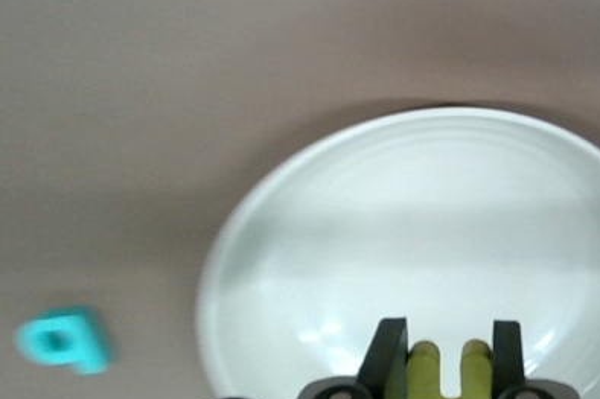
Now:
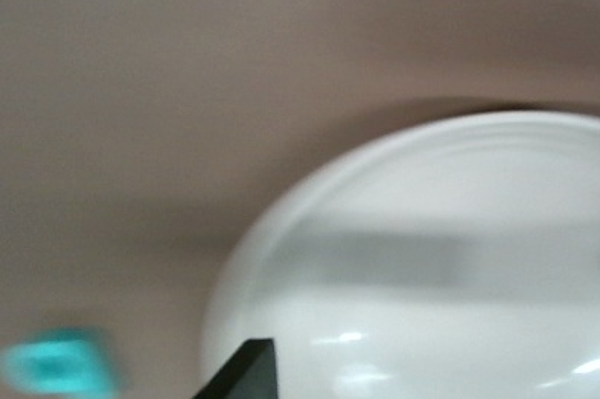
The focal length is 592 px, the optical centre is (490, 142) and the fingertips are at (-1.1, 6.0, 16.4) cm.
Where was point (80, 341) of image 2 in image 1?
[80, 317]
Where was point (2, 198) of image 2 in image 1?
[10, 193]
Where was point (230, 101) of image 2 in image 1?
[210, 104]
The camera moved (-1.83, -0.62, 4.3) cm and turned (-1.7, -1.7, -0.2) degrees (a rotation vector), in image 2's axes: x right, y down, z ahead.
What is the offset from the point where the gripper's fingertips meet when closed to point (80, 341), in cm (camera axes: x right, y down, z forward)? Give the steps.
In image 1: (80, 317)
Lens distortion: small
With the camera's turn undone = (80, 317) rotated by (1.7, 1.7, 0.2) degrees = (108, 293)
Disparity in y = 293 - 341 = -48 px
Pixels from centre = 293 - 142 = 151 px
Depth = (focal length * move down - pixels from centre * move ahead) / disparity = (592 * (-0.62) - 151 * 4.3) / (-48) = (-367.04 - 649.3) / (-48) = -1016.34 / (-48) = 21.2 cm
Right of the camera ~ -14.9 cm
Down from the camera ~ 7.2 cm
From the fingertips = (right, down, depth) - fingertips = (-14.9, 7.2, 21.2) - (-1.1, 6.0, 16.4) = (-13.8, 1.2, 4.8) cm
Between the fingers? no
